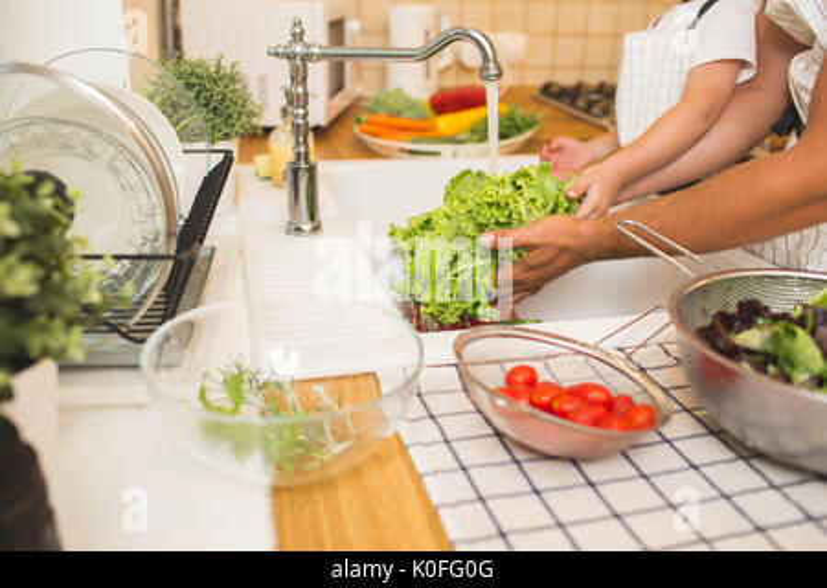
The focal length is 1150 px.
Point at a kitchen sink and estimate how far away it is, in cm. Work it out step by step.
Location: (559, 296)
Edge pixels: (320, 168), (765, 263)
Apparent size = sqrt((765 - 320)^2 + (263 - 168)^2) = 455 px
Physical size ≈ 69.0 cm
Distance = focal length * physical size / apparent size = 1150 * 69.0 / 455 = 174.4 cm
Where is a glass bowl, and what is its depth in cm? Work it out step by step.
Location: (296, 368)
Edge pixels: (149, 390), (418, 379)
Apparent size = sqrt((418 - 149)^2 + (390 - 379)^2) = 269 px
Physical size ≈ 24.9 cm
Distance = focal length * physical size / apparent size = 1150 * 24.9 / 269 = 106.4 cm
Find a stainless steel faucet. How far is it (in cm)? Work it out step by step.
Location: (300, 100)
Edge pixels: (287, 164), (464, 26)
Apparent size = sqrt((464 - 287)^2 + (164 - 26)^2) = 224 px
Physical size ≈ 27.5 cm
Distance = focal length * physical size / apparent size = 1150 * 27.5 / 224 = 141.2 cm
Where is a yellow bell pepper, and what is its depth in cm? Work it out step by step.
Location: (462, 120)
Edge pixels: (436, 127), (508, 107)
Apparent size = sqrt((508 - 436)^2 + (127 - 107)^2) = 75 px
Physical size ≈ 13.3 cm
Distance = focal length * physical size / apparent size = 1150 * 13.3 / 75 = 203.9 cm
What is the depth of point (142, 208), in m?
1.096
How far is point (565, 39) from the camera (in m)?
2.680
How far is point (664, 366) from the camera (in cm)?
115.1
